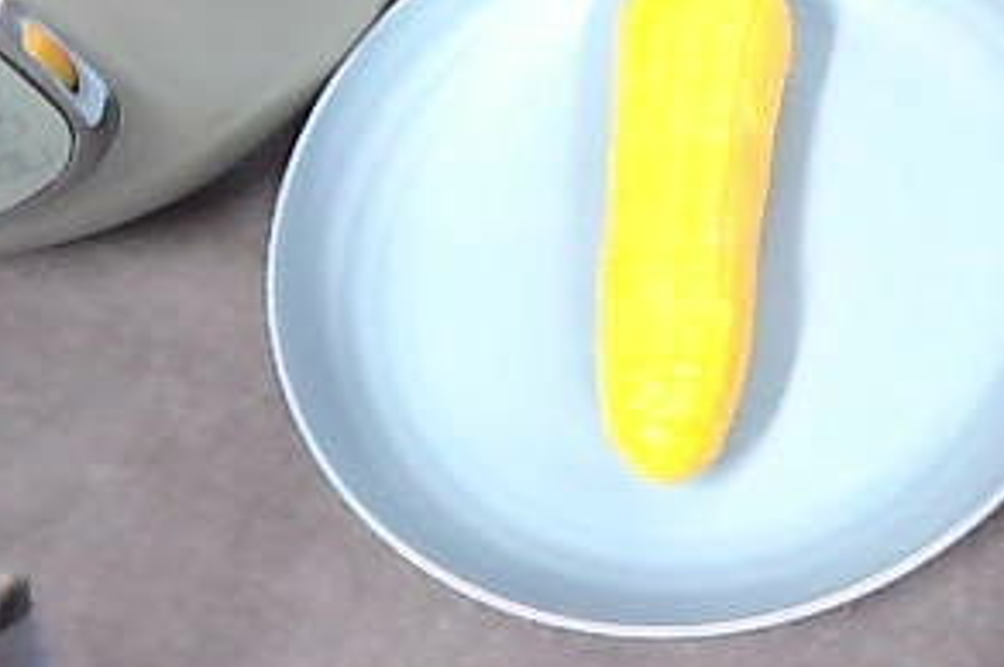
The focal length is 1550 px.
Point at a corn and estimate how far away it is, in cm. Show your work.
Pixel: (706, 32)
Edges: (611, 208), (762, 219)
Apparent span = √((762 − 611)² + (219 − 208)²) = 151 px
Actual span ≈ 3.4 cm
Distance = focal length × actual span ÷ apparent span = 1550 × 3.4 ÷ 151 = 34.9 cm
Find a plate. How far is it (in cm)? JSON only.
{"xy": [950, 187], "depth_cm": 36.5}
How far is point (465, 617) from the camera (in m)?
0.35
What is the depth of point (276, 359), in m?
0.36
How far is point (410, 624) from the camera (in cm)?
35.2
